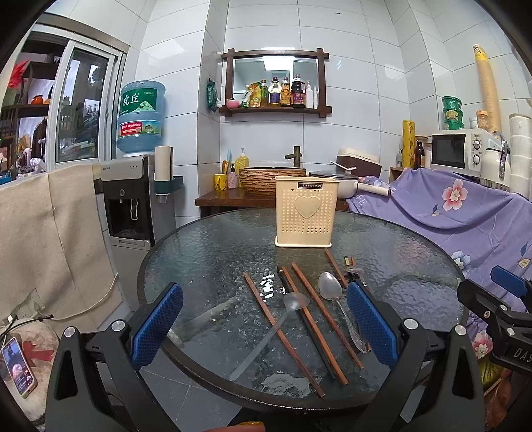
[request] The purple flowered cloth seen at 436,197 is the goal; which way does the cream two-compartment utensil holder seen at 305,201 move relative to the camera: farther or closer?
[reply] farther
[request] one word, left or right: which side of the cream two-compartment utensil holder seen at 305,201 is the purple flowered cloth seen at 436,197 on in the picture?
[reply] right
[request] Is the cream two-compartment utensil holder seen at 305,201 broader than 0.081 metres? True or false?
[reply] true
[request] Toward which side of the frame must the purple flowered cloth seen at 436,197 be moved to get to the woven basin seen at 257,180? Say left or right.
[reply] left
